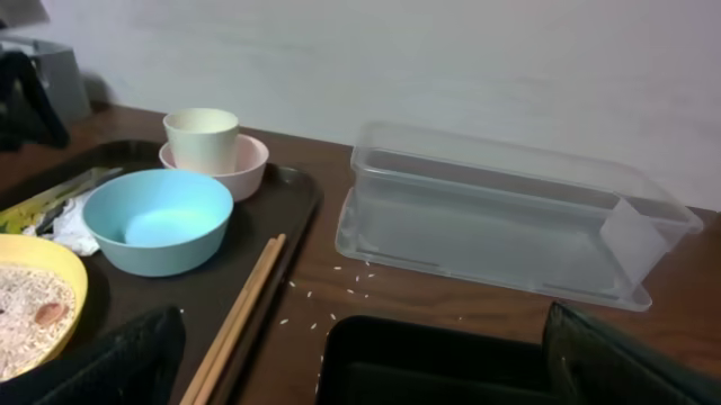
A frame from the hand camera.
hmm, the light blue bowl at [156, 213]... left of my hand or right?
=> left
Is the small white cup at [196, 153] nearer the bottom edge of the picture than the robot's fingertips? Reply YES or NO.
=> NO
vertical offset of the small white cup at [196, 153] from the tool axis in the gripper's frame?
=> down 40 mm
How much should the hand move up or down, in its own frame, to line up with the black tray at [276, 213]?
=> down 114 mm
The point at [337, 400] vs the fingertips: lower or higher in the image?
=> lower
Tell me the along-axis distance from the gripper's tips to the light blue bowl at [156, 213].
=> 248 mm
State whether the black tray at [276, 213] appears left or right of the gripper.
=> left
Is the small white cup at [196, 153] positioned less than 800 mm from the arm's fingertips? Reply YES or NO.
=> YES
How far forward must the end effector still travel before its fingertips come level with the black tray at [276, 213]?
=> 300 mm
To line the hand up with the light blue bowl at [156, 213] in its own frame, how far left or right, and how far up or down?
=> left 200 mm; down 89 mm
